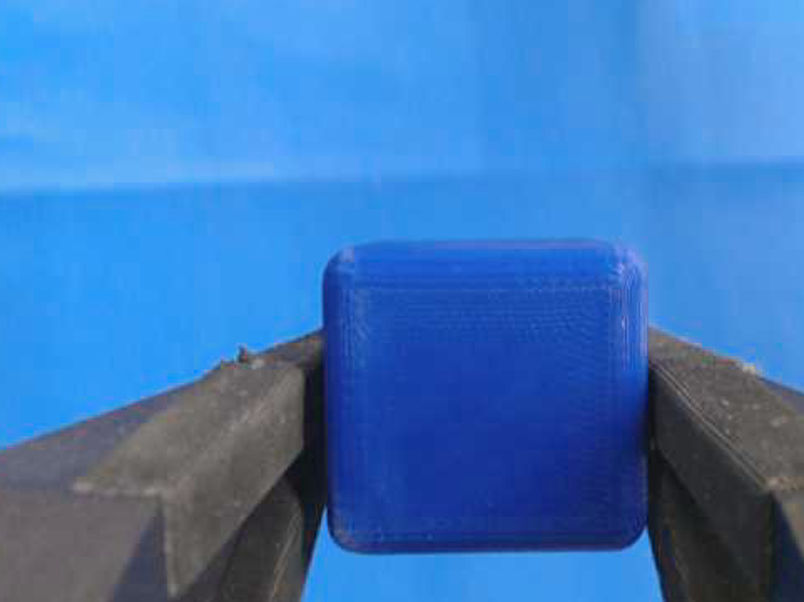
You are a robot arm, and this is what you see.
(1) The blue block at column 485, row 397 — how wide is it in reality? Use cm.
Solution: 4.2
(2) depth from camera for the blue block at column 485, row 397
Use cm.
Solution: 13.7
